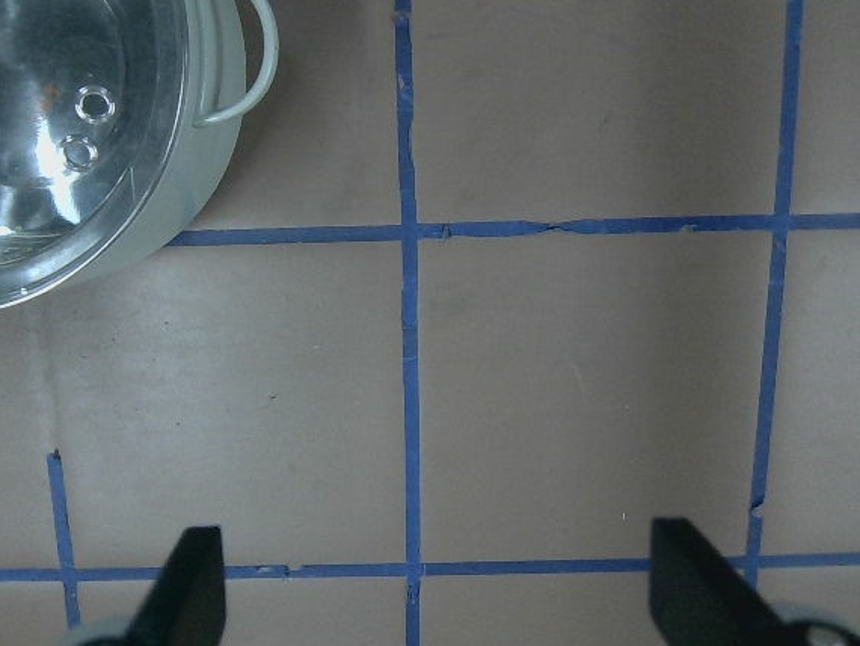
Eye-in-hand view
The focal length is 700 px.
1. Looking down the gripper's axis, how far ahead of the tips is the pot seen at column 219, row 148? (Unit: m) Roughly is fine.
~0.22 m
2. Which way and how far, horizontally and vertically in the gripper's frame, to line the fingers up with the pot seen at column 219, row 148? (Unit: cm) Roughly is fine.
left: 10 cm, up: 11 cm
